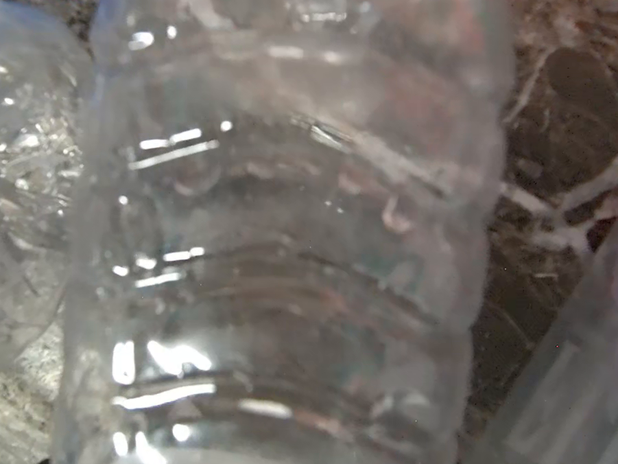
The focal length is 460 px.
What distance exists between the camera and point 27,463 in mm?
110

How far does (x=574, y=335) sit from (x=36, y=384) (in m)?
0.137

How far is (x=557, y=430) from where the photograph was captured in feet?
0.433

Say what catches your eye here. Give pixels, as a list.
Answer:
- clear ribbed bottle (270,219)

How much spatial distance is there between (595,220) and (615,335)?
0.028m

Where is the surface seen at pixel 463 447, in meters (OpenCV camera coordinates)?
(0.037, 0.051, 0.128)

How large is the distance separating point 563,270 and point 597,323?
1.5cm

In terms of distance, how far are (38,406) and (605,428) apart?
5.69 inches

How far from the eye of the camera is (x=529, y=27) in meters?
0.120

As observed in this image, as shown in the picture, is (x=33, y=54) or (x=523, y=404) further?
(x=523, y=404)

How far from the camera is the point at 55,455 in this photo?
0.067m

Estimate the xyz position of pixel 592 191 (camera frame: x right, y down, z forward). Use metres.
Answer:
(0.067, -0.009, 0.127)

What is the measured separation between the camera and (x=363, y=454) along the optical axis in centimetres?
6.3

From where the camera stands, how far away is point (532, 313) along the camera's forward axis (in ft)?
0.419

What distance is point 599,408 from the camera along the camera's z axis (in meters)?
0.133

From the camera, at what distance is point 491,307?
0.126 meters

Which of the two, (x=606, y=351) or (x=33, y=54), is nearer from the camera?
(x=33, y=54)
